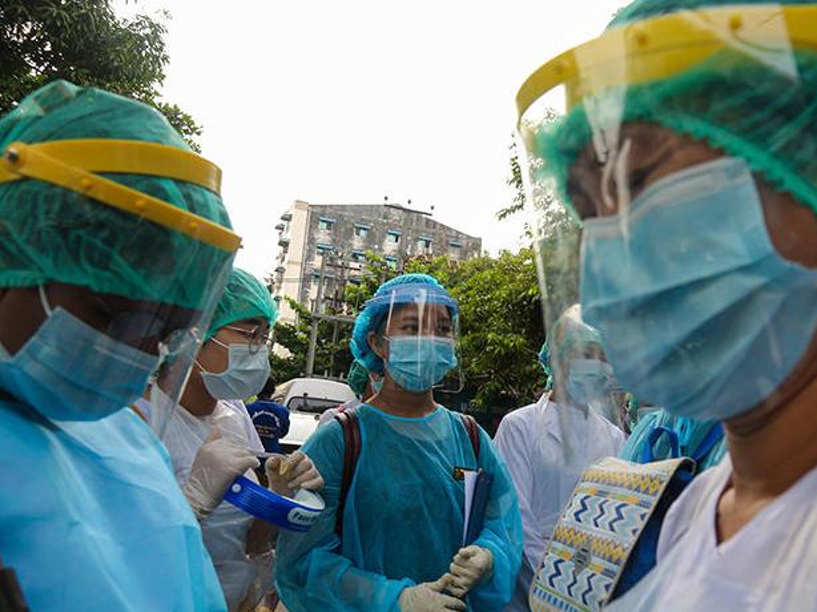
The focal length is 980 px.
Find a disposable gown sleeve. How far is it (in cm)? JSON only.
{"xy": [498, 534], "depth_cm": 224.7}
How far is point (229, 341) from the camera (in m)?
2.57
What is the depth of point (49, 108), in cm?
138.2
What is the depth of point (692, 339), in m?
1.13
